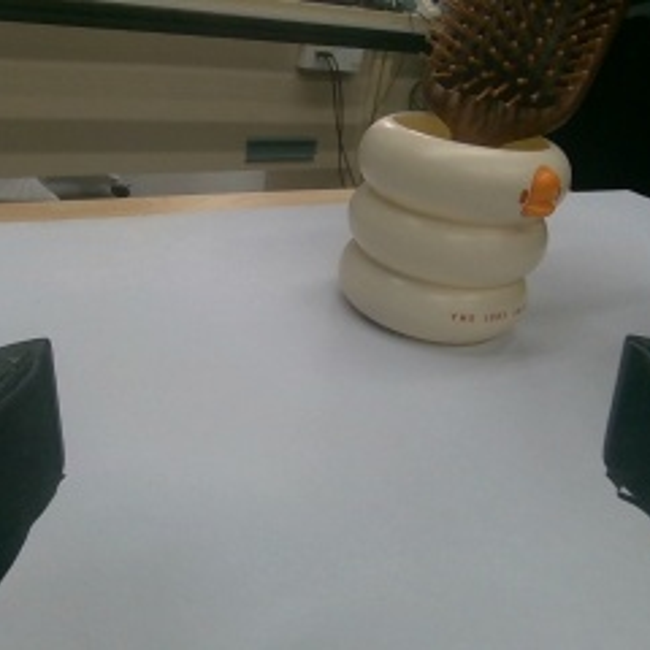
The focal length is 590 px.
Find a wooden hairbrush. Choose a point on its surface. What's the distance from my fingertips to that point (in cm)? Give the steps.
Where the fingertips would meet: at (319, 364), depth ≈ 11.4 cm
Wooden hairbrush: at (518, 52), depth ≈ 27.2 cm
Forward = object depth - fingertip depth = 27.2 - 11.4 = 15.8 cm
Right of the fingertips ≈ 10.7 cm
Down from the fingertips ≈ -13.5 cm
Distance = √(forward² + right² + down²) = √(15.8² + 10.7² + (-13.5)²) = 23.4 cm
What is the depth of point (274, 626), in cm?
15.9
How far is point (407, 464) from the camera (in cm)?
22.0
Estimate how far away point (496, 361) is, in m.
0.29
